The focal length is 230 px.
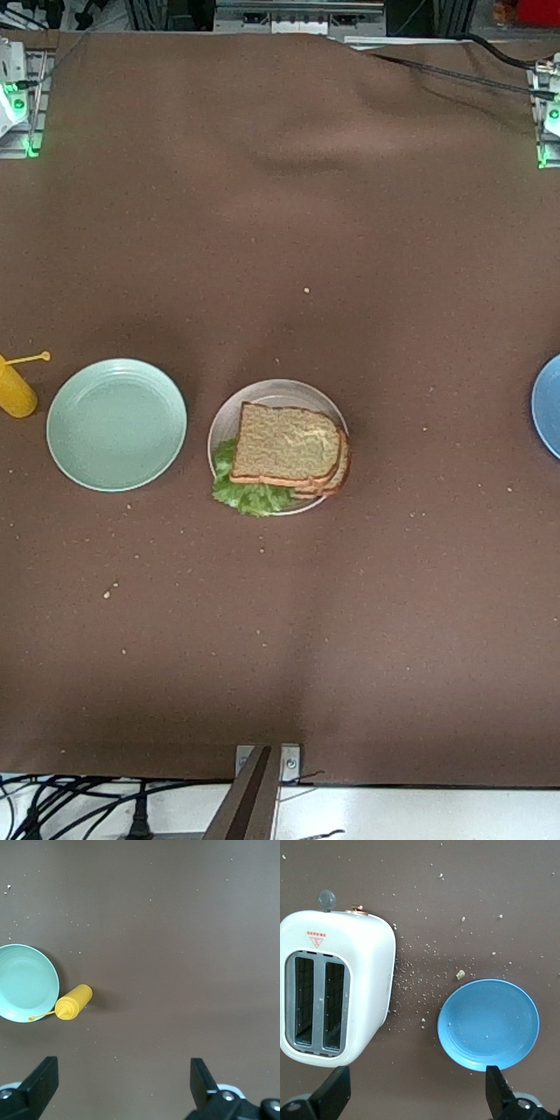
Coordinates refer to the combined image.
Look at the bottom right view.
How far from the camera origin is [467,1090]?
1.682 ft

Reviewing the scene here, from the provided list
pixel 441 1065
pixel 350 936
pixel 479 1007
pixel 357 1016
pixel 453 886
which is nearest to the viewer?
pixel 350 936

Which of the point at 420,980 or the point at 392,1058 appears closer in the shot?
the point at 420,980

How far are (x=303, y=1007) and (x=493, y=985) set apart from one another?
1.061ft

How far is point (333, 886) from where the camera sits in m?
0.438

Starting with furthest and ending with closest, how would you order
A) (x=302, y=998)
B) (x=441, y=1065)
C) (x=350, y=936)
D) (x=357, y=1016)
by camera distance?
1. (x=441, y=1065)
2. (x=302, y=998)
3. (x=357, y=1016)
4. (x=350, y=936)

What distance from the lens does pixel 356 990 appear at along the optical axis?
309mm

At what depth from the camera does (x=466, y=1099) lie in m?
0.518

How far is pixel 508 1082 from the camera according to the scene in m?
0.497

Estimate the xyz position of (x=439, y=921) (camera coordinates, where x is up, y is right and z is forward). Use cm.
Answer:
(11.0, 3.7, 43.2)

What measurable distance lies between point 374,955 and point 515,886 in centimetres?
27.8

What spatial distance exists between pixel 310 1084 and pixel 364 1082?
13.0 cm

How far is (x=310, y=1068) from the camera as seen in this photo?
21.31 inches

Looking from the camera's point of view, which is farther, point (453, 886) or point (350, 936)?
point (453, 886)

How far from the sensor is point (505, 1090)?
0.113 metres

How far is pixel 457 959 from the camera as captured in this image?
44.5cm

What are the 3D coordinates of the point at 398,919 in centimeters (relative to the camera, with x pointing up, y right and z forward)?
(11.3, -3.9, 43.9)

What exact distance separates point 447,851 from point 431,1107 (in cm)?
53.9

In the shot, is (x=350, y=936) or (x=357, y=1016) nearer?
(x=350, y=936)

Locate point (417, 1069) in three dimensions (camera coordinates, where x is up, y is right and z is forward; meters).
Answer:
(-0.199, -0.006, 0.513)

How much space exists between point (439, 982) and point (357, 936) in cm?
21.0

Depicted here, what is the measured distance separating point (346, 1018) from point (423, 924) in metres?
0.223

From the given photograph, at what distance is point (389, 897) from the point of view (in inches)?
16.98
